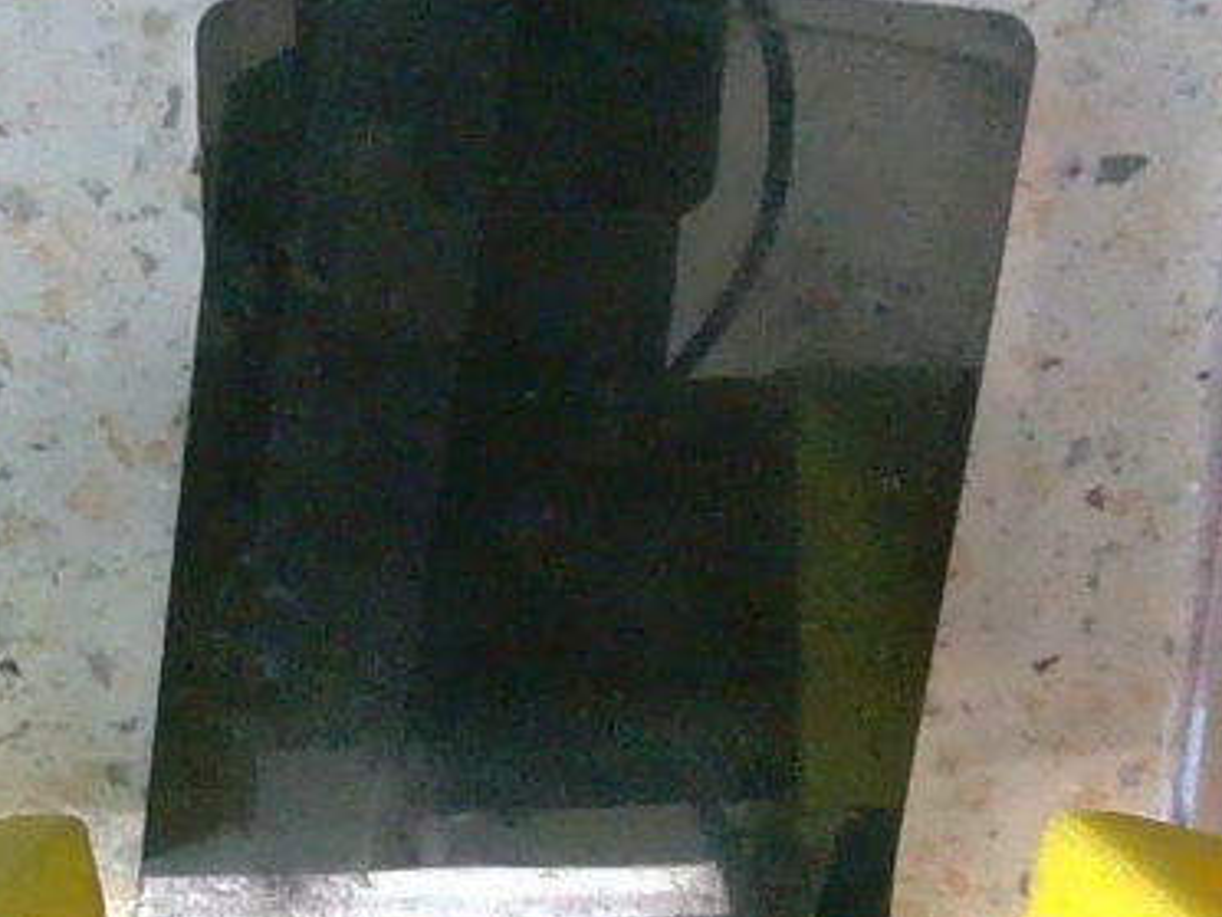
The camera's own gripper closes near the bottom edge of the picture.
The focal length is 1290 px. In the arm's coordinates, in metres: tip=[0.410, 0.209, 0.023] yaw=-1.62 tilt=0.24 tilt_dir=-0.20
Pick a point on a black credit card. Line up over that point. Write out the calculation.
Black credit card: pixel (586, 586)
Going straight down, the gripper lands at: (557, 805)
Error right in the picture: about 0.002 m
Error up in the picture: about 0.019 m
Picture right, in the arm's axes = (cos(yaw), sin(yaw)) = (cos(-1.62), sin(-1.62)) = (-0.049, -0.999)
Picture up, in the arm's axes = (-sin(yaw), cos(yaw)) = (0.999, -0.049)
Move = error right * picture right + error up * picture up = 0.002 * (-0.049, -0.999) + 0.019 * (0.999, -0.049) = (0.019, -0.003) m
New position = tip + move = (0.410, 0.209) + (0.019, -0.003) = (0.429, 0.206) m
Length of the move = sqrt(0.019^2 + (-0.003)^2) = 0.019 m
Lined up before moving (within 0.02 m)? 0.019 < 0.02, so yes
